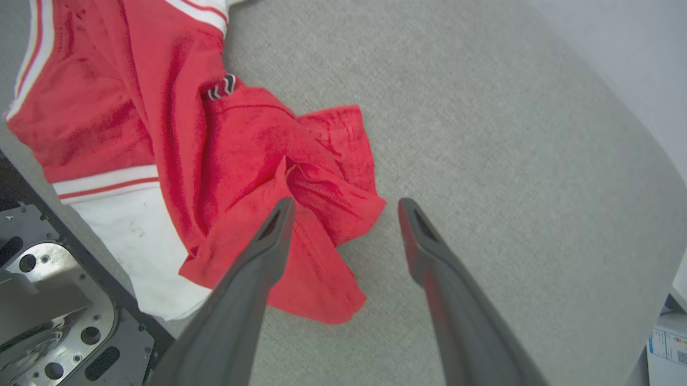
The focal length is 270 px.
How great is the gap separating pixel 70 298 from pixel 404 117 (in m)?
0.51

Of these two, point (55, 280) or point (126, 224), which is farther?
point (55, 280)

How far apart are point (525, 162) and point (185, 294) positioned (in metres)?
0.32

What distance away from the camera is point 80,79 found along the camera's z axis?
7.45 inches

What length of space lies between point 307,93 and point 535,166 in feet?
0.74

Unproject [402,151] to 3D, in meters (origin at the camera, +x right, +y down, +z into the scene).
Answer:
(0.053, -0.034, 0.227)

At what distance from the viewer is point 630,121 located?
300 millimetres

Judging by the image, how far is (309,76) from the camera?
222mm

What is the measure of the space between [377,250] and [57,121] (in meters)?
0.25

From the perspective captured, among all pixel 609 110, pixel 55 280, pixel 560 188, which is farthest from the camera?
pixel 55 280

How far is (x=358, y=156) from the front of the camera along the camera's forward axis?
0.704ft

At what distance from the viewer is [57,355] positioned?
13.98 inches

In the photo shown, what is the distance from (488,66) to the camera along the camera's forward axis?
0.26 metres

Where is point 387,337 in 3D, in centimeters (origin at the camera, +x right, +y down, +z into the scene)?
(3.7, 11.9, 20.8)

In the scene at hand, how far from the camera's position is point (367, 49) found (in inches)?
9.19

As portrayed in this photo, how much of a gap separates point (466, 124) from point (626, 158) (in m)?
0.22

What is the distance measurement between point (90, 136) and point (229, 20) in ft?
0.47

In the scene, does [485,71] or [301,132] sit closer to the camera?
[301,132]

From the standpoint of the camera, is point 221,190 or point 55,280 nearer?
point 221,190

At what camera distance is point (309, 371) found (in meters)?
0.20

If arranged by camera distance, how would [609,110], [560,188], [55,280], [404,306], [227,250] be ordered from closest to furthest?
[227,250], [404,306], [560,188], [609,110], [55,280]

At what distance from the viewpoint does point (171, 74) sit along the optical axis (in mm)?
177

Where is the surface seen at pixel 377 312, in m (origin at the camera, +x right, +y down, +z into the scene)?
(0.029, 0.099, 0.210)
